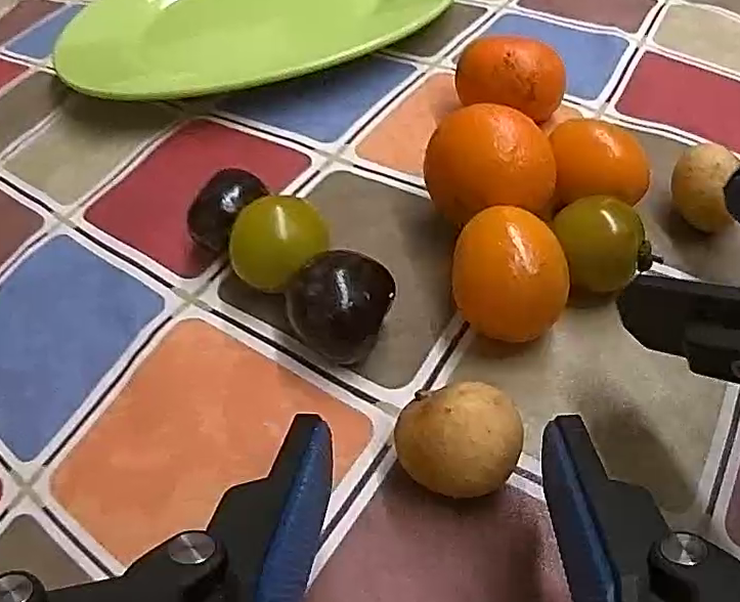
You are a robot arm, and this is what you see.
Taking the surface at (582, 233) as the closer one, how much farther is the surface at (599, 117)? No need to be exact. That's about 3 inches.
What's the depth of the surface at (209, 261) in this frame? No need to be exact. Approximately 8 inches.
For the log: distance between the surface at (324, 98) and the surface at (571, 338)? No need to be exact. 6 inches
